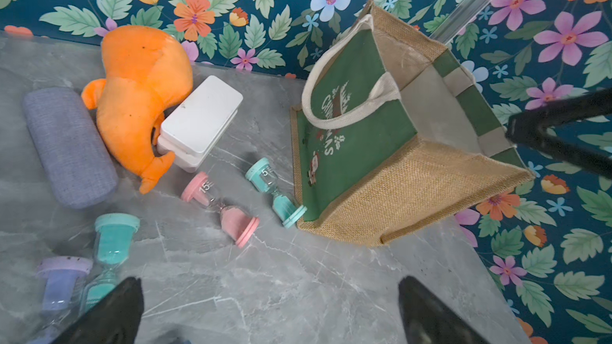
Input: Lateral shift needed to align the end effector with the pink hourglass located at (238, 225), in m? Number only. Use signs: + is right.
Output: -0.046
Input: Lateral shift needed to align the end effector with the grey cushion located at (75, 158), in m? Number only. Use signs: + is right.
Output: -0.221
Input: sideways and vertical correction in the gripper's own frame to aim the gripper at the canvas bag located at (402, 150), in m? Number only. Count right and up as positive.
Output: (0.130, -0.040)
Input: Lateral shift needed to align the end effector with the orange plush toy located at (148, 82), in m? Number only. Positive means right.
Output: -0.166
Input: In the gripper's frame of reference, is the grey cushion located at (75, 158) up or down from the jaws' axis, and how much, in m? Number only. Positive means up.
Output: -0.059
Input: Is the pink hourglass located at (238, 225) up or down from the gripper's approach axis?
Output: down
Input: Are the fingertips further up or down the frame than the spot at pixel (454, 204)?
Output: Down.
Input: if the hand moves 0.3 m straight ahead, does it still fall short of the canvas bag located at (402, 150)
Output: No.
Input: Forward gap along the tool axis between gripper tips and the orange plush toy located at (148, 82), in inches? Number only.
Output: 11.0
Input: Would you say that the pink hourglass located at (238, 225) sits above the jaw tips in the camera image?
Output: Yes.
